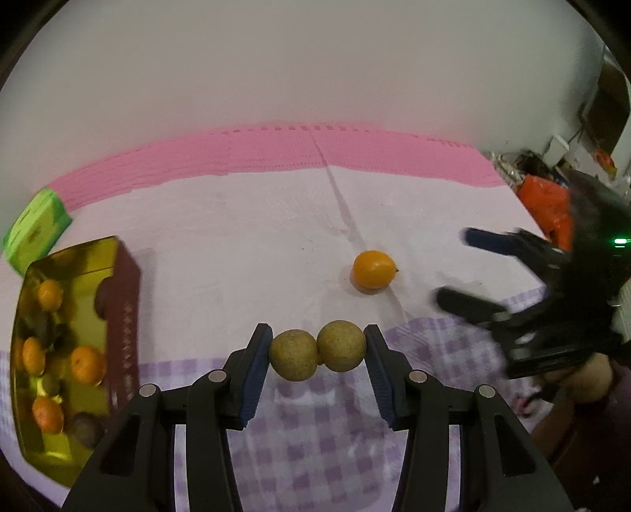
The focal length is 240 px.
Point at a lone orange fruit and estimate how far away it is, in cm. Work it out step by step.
Pixel: (373, 271)
Opposite edges: (355, 257), (388, 286)
Apparent span = √((388 - 355)² + (286 - 257)²) = 44 px
Physical span ≈ 4.1 cm
Depth = focal length · physical span / apparent span = 240 · 4.1 / 44 = 22.4 cm
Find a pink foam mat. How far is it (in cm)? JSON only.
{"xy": [315, 149], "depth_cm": 36.5}
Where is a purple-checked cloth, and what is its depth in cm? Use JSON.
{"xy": [315, 445], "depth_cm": 14.9}
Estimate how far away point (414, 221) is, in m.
0.30
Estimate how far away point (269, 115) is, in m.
0.38
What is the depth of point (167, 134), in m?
0.34
